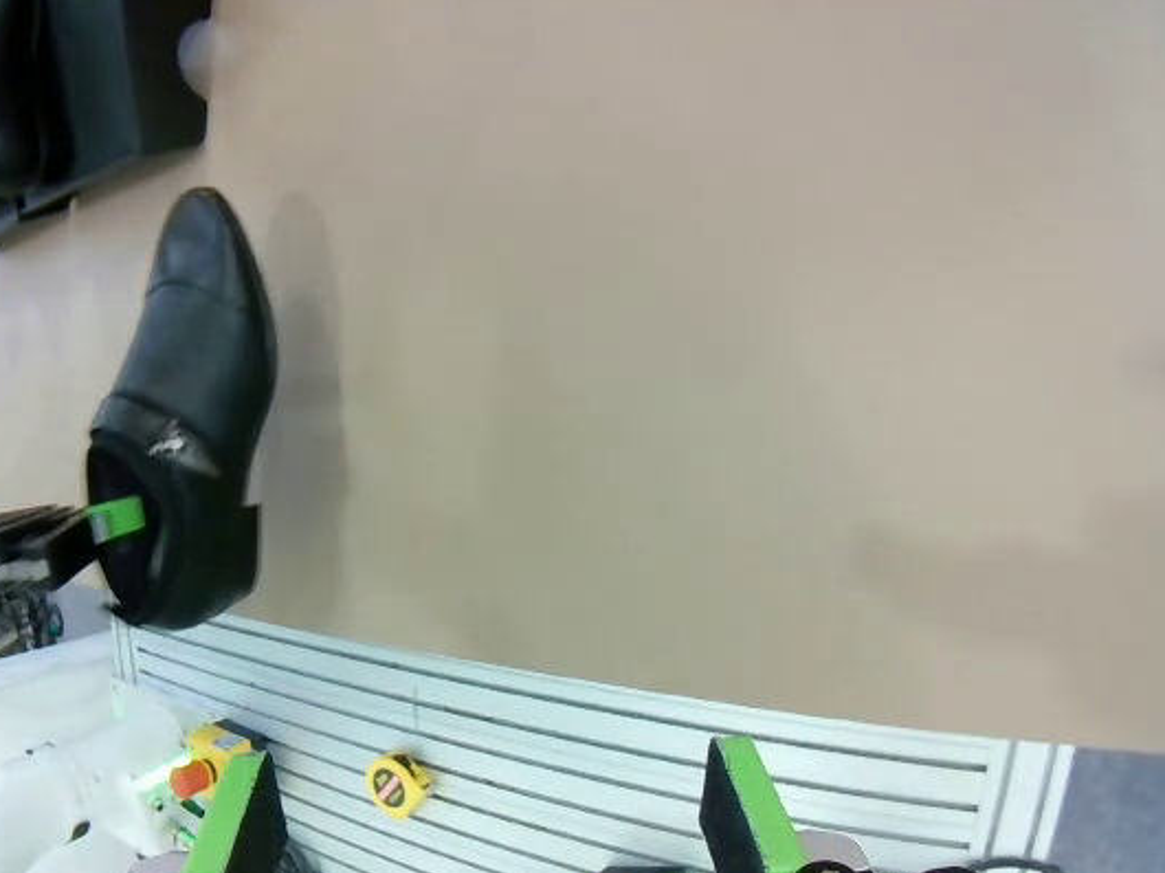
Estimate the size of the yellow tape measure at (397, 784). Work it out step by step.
True size ≈ 5.8 cm
Opposite edges: (374, 761), (418, 805)
Size in pixels = √((418 − 374)² + (805 − 761)²) = 62 px
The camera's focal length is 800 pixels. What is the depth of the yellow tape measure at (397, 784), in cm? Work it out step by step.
Depth = focal length × true size / size in pixels = 800 × 5.8 / 62 = 74.8 cm
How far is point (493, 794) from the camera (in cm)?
67.1
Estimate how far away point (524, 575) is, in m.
0.456
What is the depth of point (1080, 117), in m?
0.249
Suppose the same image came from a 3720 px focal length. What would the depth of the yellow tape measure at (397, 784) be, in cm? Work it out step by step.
Depth = focal length × true size / size in pixels = 3720 × 5.8 / 62 = 348.0 cm
